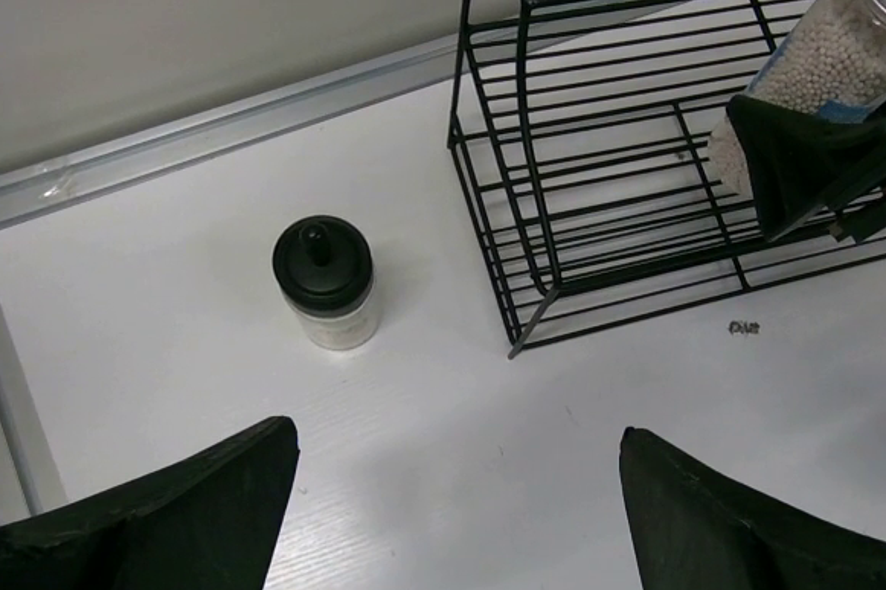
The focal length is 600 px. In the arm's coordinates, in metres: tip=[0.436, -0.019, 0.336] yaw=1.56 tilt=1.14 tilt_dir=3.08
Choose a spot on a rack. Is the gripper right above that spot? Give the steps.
Rack: at (601, 180)
Going straight down, the gripper lands at: (428, 494)
Error right in the picture ≈ 0.144 m
Error up in the picture ≈ 0.274 m
Picture right, in the arm's axes = (cos(yaw), sin(yaw)) = (cos(1.56), sin(1.56)) = (0.011, 1.000)
Picture up, in the arm's axes = (-sin(yaw), cos(yaw)) = (-1.000, 0.011)
Move = error right × picture right + error up × picture up = 0.144 × (0.011, 1.000) + 0.274 × (-1.000, 0.011) = (-0.272, 0.147) m
New position = tip + move = (0.436, -0.019) + (-0.272, 0.147) = (0.164, 0.128) m
Distance to move = √((-0.272)² + 0.147²) = 0.309 m
Lined up (within 0.02 m)? 0.309 ≥ 0.02, so no
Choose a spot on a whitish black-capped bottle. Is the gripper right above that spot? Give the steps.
Whitish black-capped bottle: at (330, 285)
Going straight down, the gripper lands at: (428, 494)
Error right in the picture ≈ -0.066 m
Error up in the picture ≈ 0.121 m
Picture right, in the arm's axes = (cos(yaw), sin(yaw)) = (cos(1.56), sin(1.56)) = (0.011, 1.000)
Picture up, in the arm's axes = (-sin(yaw), cos(yaw)) = (-1.000, 0.011)
Move = error right × picture right + error up × picture up = -0.066 × (0.011, 1.000) + 0.121 × (-1.000, 0.011) = (-0.122, -0.065) m
New position = tip + move = (0.436, -0.019) + (-0.122, -0.065) = (0.314, -0.084) m
Distance to move = √((-0.122)² + (-0.065)²) = 0.138 m
Lined up (within 0.02 m)? 0.138 ≥ 0.02, so no
